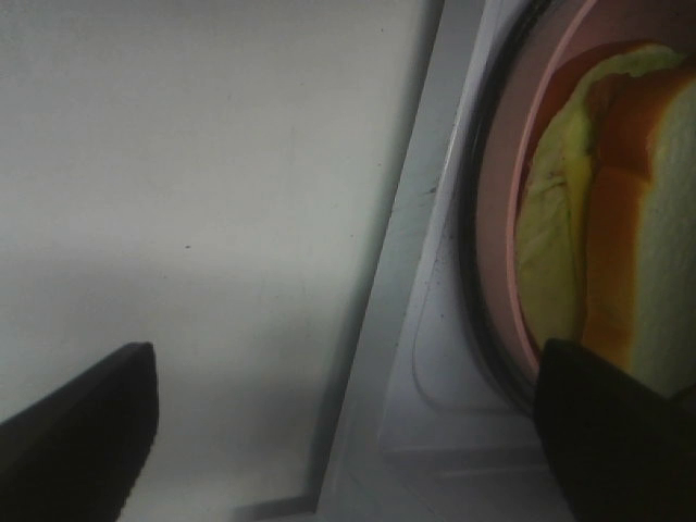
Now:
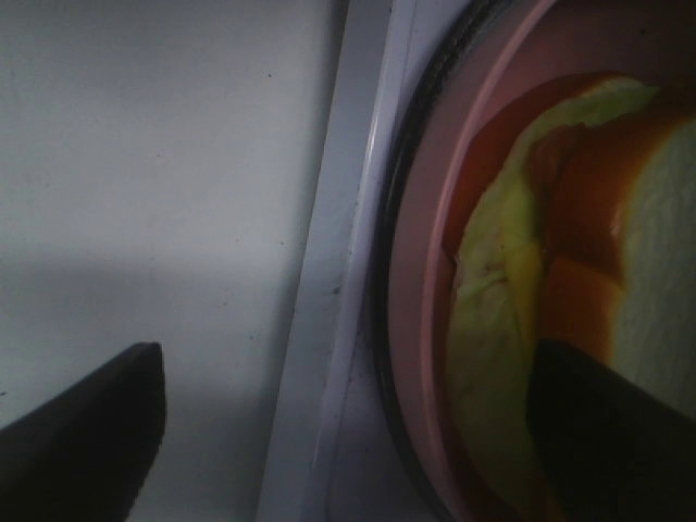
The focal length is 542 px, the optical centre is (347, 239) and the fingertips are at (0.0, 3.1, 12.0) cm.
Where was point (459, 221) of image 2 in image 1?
[536, 136]
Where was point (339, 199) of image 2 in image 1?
[438, 123]
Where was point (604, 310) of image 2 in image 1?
[636, 200]
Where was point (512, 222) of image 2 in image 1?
[572, 141]
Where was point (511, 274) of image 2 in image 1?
[569, 179]
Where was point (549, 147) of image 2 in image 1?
[604, 87]
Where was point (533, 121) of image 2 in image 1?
[593, 67]
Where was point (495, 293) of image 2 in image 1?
[555, 193]
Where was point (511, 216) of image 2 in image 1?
[572, 137]
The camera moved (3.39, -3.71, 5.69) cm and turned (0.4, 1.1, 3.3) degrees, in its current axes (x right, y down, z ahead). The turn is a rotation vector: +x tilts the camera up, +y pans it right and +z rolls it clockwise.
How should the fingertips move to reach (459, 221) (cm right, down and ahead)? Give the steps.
Same point in image 1: (536, 136)
Lens distortion: small
Corrected for the turn = (536, 136) rotated by (-0.4, -1.1, -3.3) degrees = (518, 130)
Shift in y = 130 − 221 = -91 px
Pixels from centre = 130 − 239 = -109 px
Depth = (focal length × move down − pixels from centre × move ahead) ÷ shift = (542 × (-3.71) − (-109) × 5.69) ÷ (-91) = (-2010.82 − (-620.21)) ÷ (-91) = -1390.61 ÷ (-91) = 15.3 cm
Right of the camera = (x − centre x) × depth ÷ focal length = (459 − 347) × 15.3 ÷ 542 = 3.2 cm
Down from the camera = (y − centre y) × depth ÷ focal length = (221 − 239) × 15.3 ÷ 542 = -0.5 cm
Offset = (right, down, depth) − fingertips = (3.2, -0.5, 15.3) − (0.0, 3.1, 12.0) = (3.2, -3.6, 3.3) cm
If I closed now, would that point be between the fingertips? no
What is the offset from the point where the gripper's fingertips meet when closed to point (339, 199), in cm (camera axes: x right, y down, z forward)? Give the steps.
Same point in image 1: (438, 123)
Lens distortion: small
Corrected for the turn = (438, 123) rotated by (-0.4, -1.1, -3.3) degrees = (421, 123)
Shift in x = 421 − 339 = 82 px
Pixels from centre = 421 − 347 = 74 px
Depth = (focal length × move right − pixels from centre × move ahead) ÷ shift = (542 × 3.39 − 74 × 5.69) ÷ 82 = (1837.38 − 421.06) ÷ 82 = 1416.32 ÷ 82 = 17.3 cm
Right of the camera = (x − centre x) × depth ÷ focal length = (339 − 347) × 17.3 ÷ 542 = -0.3 cm
Down from the camera = (y − centre y) × depth ÷ focal length = (199 − 239) × 17.3 ÷ 542 = -1.3 cm
Offset = (right, down, depth) − fingertips = (-0.3, -1.3, 17.3) − (0.0, 3.1, 12.0) = (-0.3, -4.4, 5.3) cm
If I closed now, would that point be between the fingertips? no
